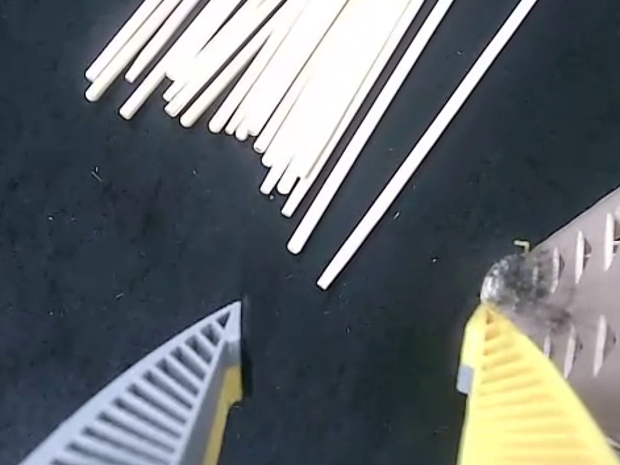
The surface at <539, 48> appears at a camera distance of 27.7 cm.
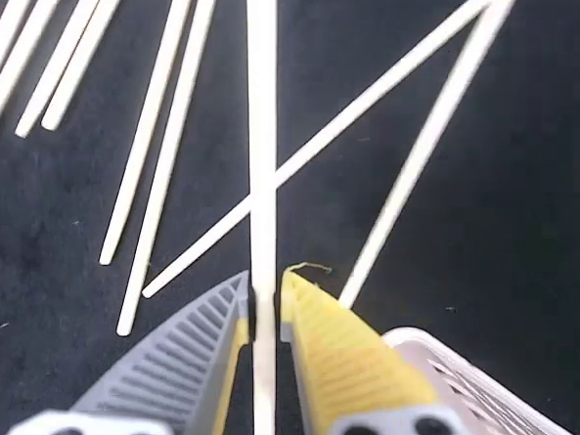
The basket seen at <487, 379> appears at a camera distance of 22.6 cm.
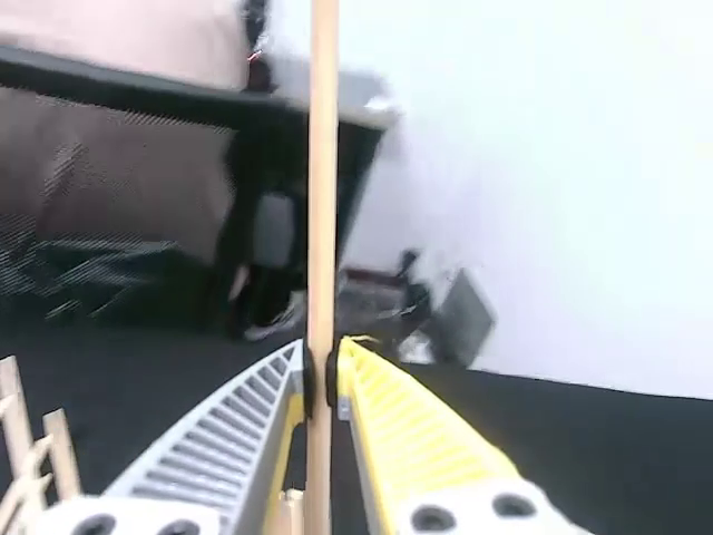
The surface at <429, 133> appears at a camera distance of 188.8 cm.
